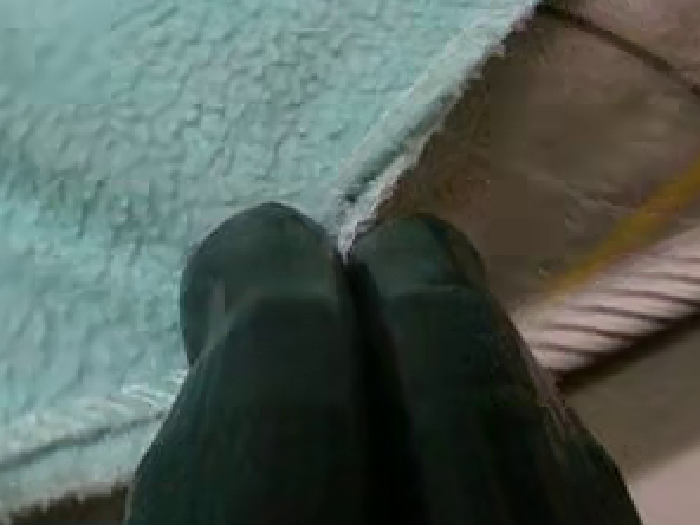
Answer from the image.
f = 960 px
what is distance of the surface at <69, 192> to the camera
Along the camera's viewing axis, the surface at <69, 192> is 9.9 centimeters out.

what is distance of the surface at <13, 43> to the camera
Along the camera's viewing axis, the surface at <13, 43> is 10.0 centimeters out.

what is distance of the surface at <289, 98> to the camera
Along the camera's viewing axis, the surface at <289, 98> is 10.3 centimeters out.

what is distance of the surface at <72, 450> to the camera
Along the camera's viewing axis, the surface at <72, 450> is 9.1 centimeters out.

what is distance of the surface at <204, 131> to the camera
Along the camera's viewing axis, the surface at <204, 131> is 10.1 centimeters out.

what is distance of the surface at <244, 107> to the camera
Along the camera's viewing axis, the surface at <244, 107> is 10.2 centimeters out.

